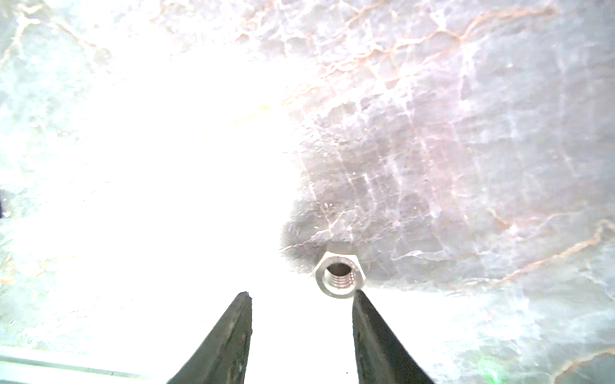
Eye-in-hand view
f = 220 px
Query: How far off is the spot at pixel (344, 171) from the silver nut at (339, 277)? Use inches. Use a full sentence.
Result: distance from the silver nut at (339, 277) to the spot at pixel (344, 171) is roughly 2.1 inches
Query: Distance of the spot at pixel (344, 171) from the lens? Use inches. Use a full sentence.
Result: From where the picture was taken, the spot at pixel (344, 171) is about 4.1 inches away.
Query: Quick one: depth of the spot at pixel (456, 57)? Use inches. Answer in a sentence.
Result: The distance between the camera and the spot at pixel (456, 57) comes out to 3.4 inches.
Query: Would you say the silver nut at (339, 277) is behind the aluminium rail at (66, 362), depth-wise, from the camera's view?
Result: no
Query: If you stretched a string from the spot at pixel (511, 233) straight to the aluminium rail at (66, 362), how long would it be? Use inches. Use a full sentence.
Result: The vector from the spot at pixel (511, 233) to the aluminium rail at (66, 362) has a length of 12.8 inches.
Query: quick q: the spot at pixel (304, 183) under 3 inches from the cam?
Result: no
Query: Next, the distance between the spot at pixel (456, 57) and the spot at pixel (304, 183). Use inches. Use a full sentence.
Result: Going straight from the spot at pixel (456, 57) to the spot at pixel (304, 183) covers 3.2 inches.
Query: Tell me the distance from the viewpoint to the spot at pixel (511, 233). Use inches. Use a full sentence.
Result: From the viewpoint of this photo, the spot at pixel (511, 233) is 3.9 inches away.
